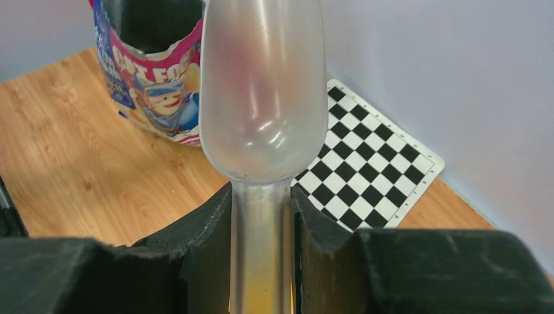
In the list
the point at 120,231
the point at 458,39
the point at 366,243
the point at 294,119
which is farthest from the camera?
the point at 120,231

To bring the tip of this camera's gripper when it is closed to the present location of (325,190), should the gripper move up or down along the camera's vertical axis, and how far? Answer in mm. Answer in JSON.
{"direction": "down", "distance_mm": 54}

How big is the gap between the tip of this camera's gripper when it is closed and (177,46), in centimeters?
25.1

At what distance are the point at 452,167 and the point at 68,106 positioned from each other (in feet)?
2.79

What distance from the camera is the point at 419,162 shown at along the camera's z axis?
2.064ft

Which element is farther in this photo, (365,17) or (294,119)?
(365,17)

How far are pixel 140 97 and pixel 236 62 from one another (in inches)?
13.61

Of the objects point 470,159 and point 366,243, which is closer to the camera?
point 366,243

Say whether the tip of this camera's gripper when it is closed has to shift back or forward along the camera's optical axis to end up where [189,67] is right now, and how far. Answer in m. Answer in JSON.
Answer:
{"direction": "forward", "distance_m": 0.223}

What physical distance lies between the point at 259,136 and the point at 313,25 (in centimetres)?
5.5

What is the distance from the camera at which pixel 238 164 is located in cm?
12.0

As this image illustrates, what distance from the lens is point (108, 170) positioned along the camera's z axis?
0.56m

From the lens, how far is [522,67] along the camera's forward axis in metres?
0.41

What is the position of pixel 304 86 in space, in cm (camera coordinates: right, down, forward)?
(1.3, -3.0, 12.1)

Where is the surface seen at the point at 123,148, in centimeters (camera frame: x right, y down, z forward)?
(-31.5, -1.5, 58.4)

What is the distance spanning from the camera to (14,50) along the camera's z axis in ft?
2.11

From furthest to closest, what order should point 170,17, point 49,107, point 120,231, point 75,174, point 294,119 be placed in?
point 49,107 → point 75,174 → point 120,231 → point 170,17 → point 294,119

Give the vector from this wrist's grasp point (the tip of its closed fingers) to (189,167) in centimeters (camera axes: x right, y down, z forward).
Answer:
(-16.9, 0.6, 42.9)

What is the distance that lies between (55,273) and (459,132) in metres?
0.65

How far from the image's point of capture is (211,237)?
0.298 ft

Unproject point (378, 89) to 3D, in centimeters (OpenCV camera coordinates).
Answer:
(24.1, -15.2, 64.5)

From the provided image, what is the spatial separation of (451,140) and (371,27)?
0.28 m

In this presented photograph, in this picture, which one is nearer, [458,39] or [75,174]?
[458,39]

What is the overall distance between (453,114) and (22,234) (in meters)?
0.82

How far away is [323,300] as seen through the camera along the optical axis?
0.06m

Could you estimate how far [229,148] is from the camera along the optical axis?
0.12 meters

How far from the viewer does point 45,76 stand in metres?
0.65
